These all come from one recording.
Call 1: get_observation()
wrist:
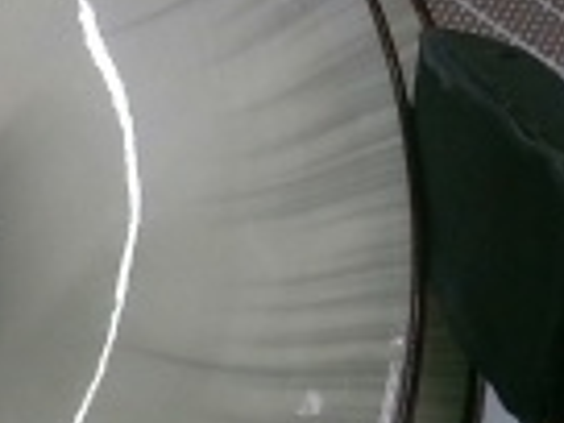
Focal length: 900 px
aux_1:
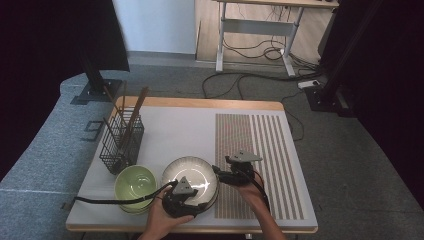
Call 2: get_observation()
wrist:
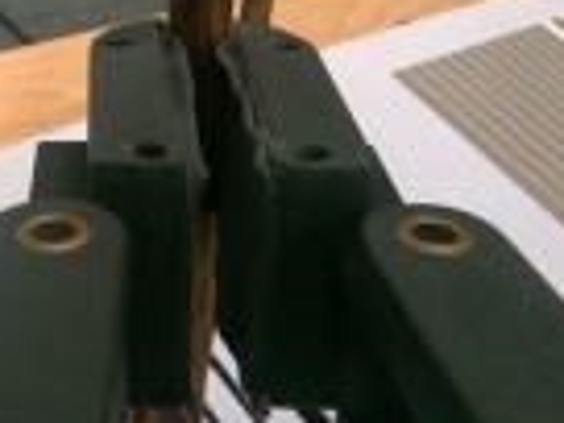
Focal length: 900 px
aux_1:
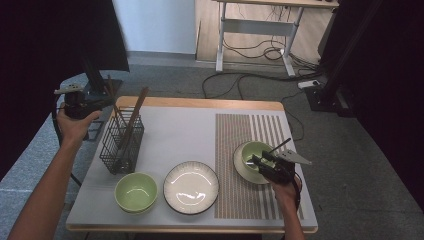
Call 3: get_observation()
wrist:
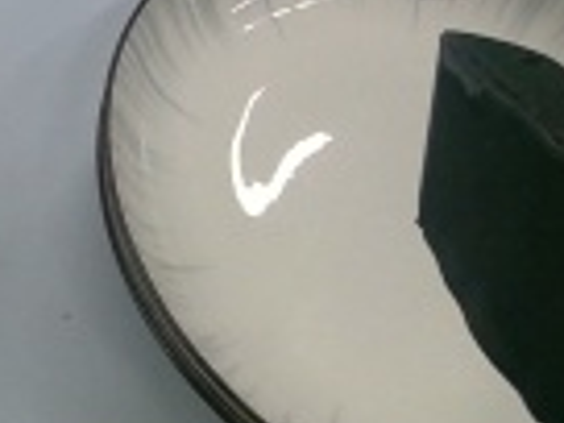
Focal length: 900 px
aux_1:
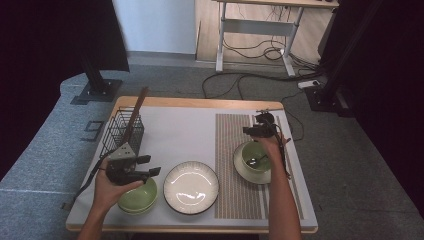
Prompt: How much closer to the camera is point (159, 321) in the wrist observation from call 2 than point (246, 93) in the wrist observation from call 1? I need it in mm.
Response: 39 mm.

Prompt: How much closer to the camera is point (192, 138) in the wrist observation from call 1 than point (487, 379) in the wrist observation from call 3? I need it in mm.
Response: 110 mm.

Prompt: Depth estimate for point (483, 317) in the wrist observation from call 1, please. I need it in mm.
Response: About 95 mm.

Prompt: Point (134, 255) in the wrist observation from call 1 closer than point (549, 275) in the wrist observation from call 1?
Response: No.

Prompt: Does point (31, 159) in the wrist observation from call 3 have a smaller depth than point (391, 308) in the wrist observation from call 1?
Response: No.

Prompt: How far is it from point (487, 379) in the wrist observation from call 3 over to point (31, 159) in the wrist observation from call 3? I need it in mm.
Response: About 131 mm.

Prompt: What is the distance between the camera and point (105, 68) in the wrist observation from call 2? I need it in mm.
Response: About 97 mm.

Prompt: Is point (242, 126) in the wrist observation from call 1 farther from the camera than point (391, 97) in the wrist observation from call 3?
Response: No.

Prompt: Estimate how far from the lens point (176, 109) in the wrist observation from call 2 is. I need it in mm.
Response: About 91 mm.

